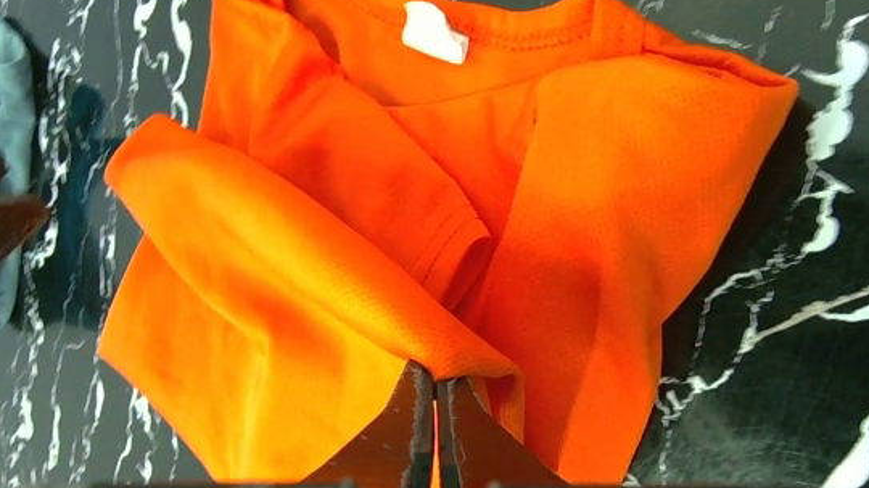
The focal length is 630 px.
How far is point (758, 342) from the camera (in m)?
0.169
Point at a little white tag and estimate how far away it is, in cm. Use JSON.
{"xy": [427, 34], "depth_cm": 21.7}
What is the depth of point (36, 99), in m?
0.452
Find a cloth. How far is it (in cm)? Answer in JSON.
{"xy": [498, 219], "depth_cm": 20.6}
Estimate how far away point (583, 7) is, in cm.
18.8
